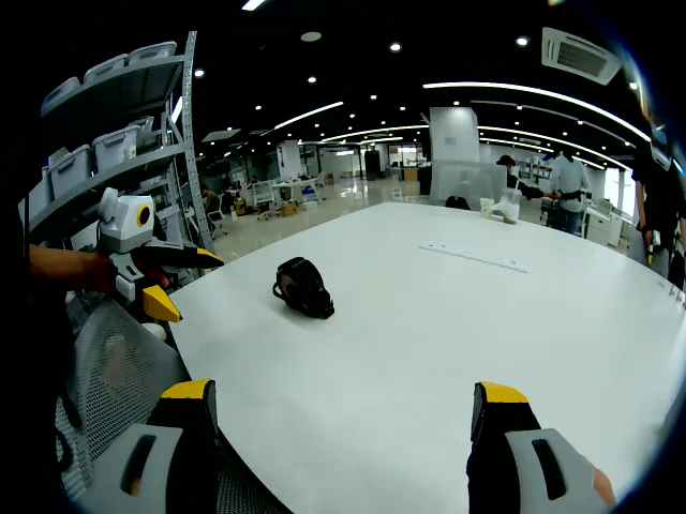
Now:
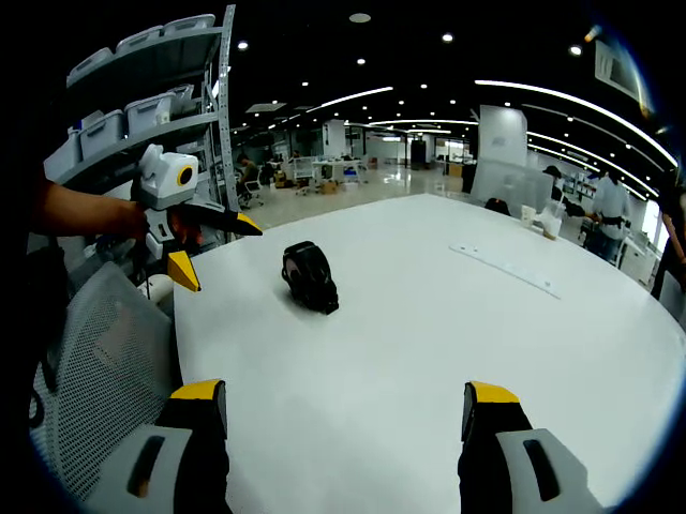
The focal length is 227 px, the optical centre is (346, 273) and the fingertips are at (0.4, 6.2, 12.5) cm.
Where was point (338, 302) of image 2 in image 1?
[333, 307]
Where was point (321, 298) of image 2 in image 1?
[318, 305]
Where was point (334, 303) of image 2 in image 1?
[331, 308]
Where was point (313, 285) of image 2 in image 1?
[310, 294]
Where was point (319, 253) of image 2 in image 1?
[311, 265]
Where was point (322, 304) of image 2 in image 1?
[320, 311]
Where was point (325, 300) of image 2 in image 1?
[322, 307]
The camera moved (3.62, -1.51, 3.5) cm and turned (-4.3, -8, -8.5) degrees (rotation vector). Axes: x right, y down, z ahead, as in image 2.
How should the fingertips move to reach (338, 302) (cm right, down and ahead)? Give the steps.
In image 1: (333, 307)
Lens distortion: small
Without the rotation = (333, 307) rotated by (4.3, 8, 8.5) degrees = (361, 290)
Disparity in x = 361 − 338 = 23 px
Pixels from centre = 361 − 346 = 15 px
Depth = (focal length × move right − pixels from centre × move ahead) ÷ disparity = (227 × 3.62 − 15 × 3.5) ÷ 23 = (821.74 − 52.5) ÷ 23 = 769.24 ÷ 23 = 33.4 cm
Right of the camera = (x − centre x) × depth ÷ focal length = (338 − 346) × 33.4 ÷ 227 = -1.2 cm
Down from the camera = (y − centre y) × depth ÷ focal length = (302 − 273) × 33.4 ÷ 227 = 4.3 cm
From the fingertips = (right, down, depth) − fingertips = (-1.2, 4.3, 33.4) − (0.4, 6.2, 12.5) = (-1.6, -1.9, 20.9) cm
Between the fingers? no
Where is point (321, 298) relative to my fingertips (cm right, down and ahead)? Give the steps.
In image 1: (318, 305)
Lens distortion: small
Without the rotation = (318, 305) rotated by (4.3, 8, 8.5) degrees = (347, 286)
Disparity in x = 347 − 321 = 26 px
Pixels from centre = 347 − 346 = 1 px
Depth = (focal length × move right − pixels from centre × move ahead) ÷ disparity = (227 × 3.62 − 1 × 3.5) ÷ 26 = (821.74 − 3.5) ÷ 26 = 818.24 ÷ 26 = 31.5 cm
Right of the camera = (x − centre x) × depth ÷ focal length = (321 − 346) × 31.5 ÷ 227 = -3.5 cm
Down from the camera = (y − centre y) × depth ÷ focal length = (298 − 273) × 31.5 ÷ 227 = 3.5 cm
From the fingertips = (right, down, depth) − fingertips = (-3.5, 3.5, 31.5) − (0.4, 6.2, 12.5) = (-3.9, -2.7, 19.0) cm
Between the fingers? no
